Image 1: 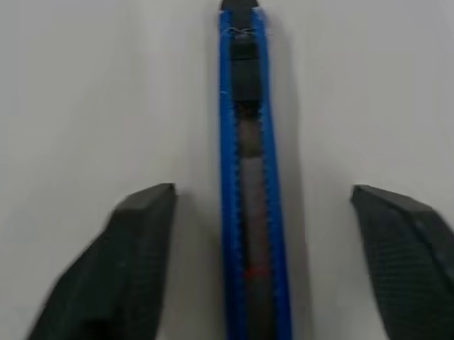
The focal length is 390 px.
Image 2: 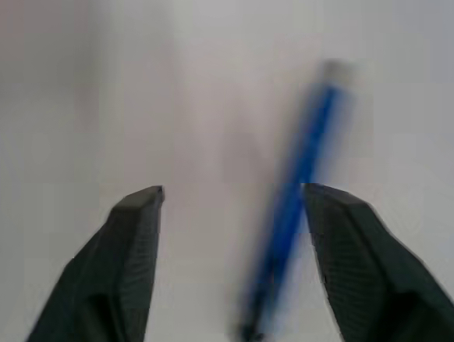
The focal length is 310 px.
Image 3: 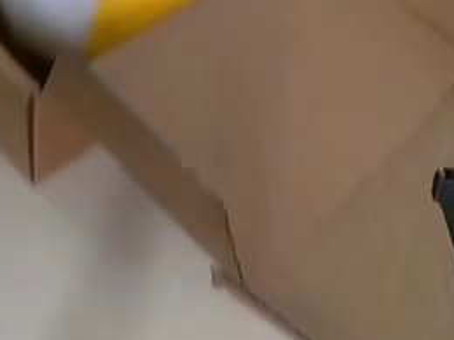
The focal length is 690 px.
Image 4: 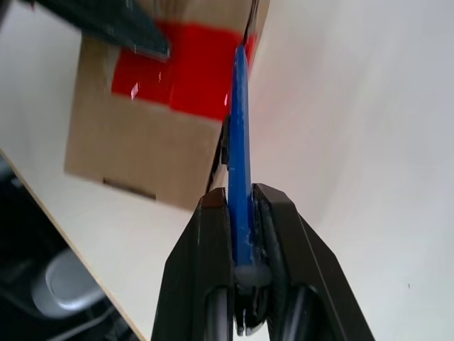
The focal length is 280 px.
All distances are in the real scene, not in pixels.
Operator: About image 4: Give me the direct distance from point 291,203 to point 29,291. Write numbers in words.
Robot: thirty-seven centimetres
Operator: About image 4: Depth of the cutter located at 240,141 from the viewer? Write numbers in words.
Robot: nine centimetres
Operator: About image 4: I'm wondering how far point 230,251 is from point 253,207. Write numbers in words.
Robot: two centimetres
